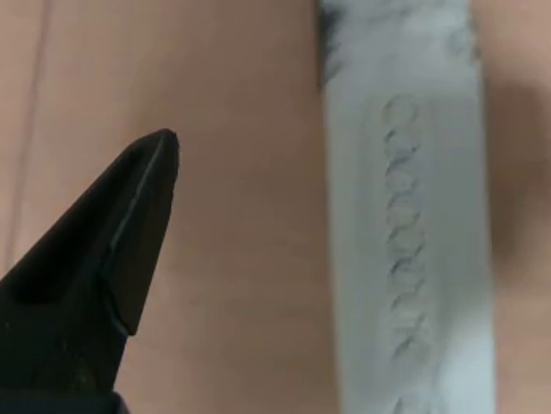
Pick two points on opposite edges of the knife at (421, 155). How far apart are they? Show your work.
True span ≈ 5.2 cm
Endpoints: (327, 161), (485, 152)
Span in the image = sqrt((485 - 327)^2 + (161 - 152)^2) = 158 px
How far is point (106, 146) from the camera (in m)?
0.174
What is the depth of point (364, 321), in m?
0.155
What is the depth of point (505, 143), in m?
0.176
